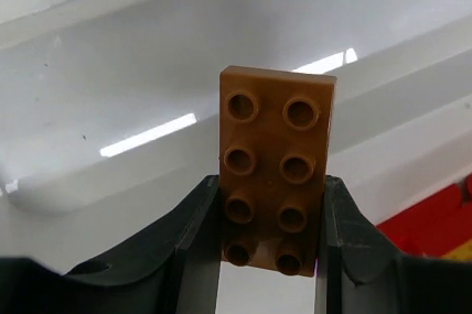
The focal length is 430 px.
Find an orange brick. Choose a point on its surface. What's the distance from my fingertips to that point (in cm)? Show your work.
Where the fingertips would meet: pixel (261, 188), depth ≈ 14.9 cm
Orange brick: pixel (275, 112), depth ≈ 12.0 cm
Ahead = object depth - fingertip depth = 12.0 - 14.9 = -2.9 cm
Right of the fingertips ≈ 0.5 cm
Down from the fingertips ≈ -2.4 cm
Distance = √(ahead² + right² + down²) = √((-2.9)² + 0.5² + (-2.4)²) = 3.8 cm
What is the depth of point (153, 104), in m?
0.177
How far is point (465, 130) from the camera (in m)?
0.256
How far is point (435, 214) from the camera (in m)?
0.263
